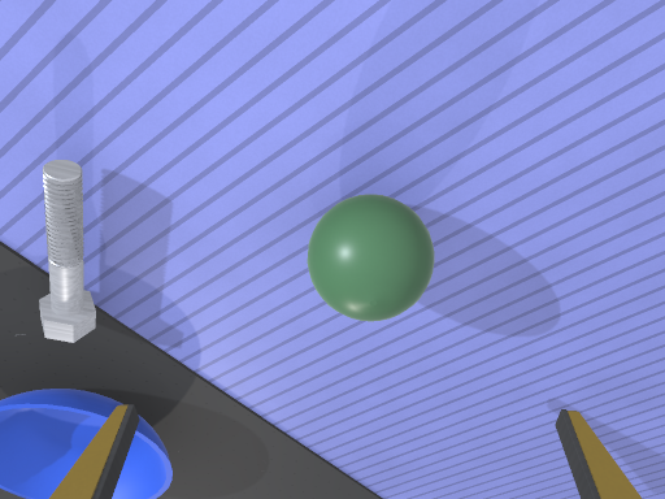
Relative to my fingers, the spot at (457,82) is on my right.
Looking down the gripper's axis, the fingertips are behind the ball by 48 mm.
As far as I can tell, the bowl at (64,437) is 289 mm from the camera.
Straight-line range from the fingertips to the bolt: 121 mm.
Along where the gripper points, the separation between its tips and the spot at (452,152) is 85 mm.
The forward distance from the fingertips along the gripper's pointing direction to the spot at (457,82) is 84 mm.
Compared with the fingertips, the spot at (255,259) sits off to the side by 36 mm to the left.
